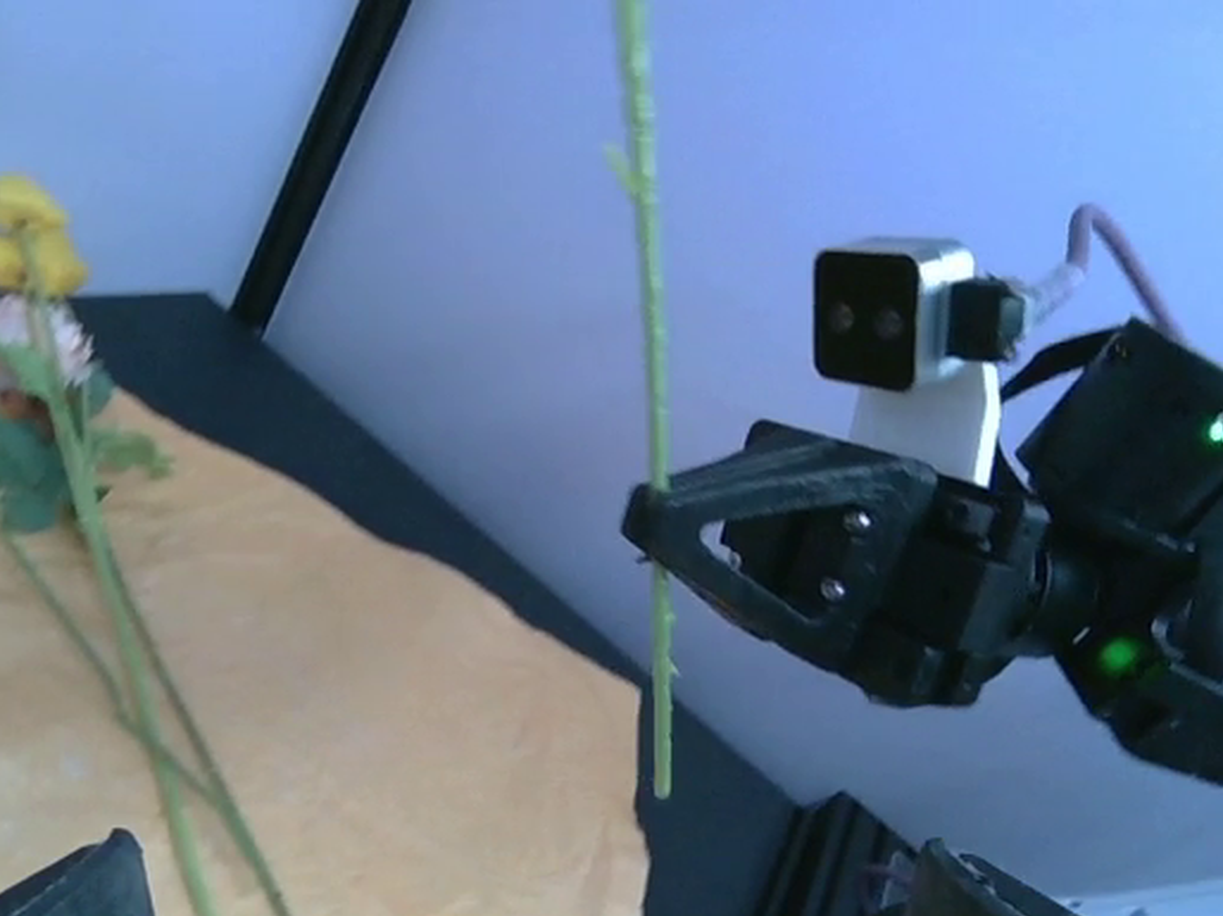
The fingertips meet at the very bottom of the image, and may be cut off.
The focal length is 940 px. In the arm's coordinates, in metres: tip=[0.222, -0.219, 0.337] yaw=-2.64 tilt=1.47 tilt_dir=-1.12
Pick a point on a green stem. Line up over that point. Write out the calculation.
Green stem: at (222, 798)
Spot straight below the gripper: below the image
Error right in the image ~ -0.007 m
Error up in the image ~ 0.276 m
Image right, in the arm's axes = (cos(yaw), sin(yaw)) = (cos(-2.64), sin(-2.64)) = (-0.877, -0.481)
Image up, in the arm's axes = (-sin(yaw), cos(yaw)) = (0.481, -0.877)
Move = error right * image right + error up * image up = -0.007 * (-0.877, -0.481) + 0.276 * (0.481, -0.877) = (0.139, -0.239) m
Target = tip + move = (0.222, -0.219) + (0.139, -0.239) = (0.361, -0.458) m
Distance to move = sqrt(0.139**2 + (-0.239)**2) = 0.276 m
Already lined up (within 0.02 m)? 0.276 >= 0.02, so no
